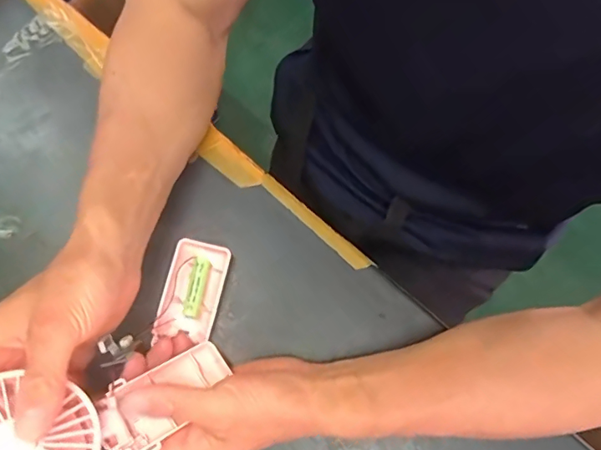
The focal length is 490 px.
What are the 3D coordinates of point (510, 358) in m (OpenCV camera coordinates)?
(0.142, 0.091, 0.336)

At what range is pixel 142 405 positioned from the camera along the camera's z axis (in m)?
0.291

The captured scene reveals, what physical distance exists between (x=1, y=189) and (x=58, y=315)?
0.653 ft

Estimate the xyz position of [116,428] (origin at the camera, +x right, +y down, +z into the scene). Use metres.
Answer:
(-0.116, 0.128, 0.298)

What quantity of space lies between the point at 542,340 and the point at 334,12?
0.283 metres

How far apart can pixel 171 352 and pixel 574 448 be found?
306 millimetres

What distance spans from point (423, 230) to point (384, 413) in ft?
0.729

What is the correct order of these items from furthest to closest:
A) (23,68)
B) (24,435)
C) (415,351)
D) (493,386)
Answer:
1. (23,68)
2. (415,351)
3. (493,386)
4. (24,435)

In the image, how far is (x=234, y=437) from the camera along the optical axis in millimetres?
298

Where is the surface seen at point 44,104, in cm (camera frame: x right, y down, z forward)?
(-23.6, -11.1, 44.5)

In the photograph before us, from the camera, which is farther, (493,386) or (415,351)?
(415,351)

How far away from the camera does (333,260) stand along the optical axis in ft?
1.391

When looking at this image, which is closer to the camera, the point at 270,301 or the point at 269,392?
the point at 269,392

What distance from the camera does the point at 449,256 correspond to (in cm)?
51.7

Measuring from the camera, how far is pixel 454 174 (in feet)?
1.386

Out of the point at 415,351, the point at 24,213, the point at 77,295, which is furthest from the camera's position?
the point at 24,213

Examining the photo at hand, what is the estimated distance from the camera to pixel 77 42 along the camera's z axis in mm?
461

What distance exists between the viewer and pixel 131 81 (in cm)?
37.6

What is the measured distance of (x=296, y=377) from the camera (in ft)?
1.079

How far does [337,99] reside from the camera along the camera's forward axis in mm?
467

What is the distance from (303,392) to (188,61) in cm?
27.0

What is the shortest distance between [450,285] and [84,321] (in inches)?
15.04

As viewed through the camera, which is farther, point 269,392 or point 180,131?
point 180,131
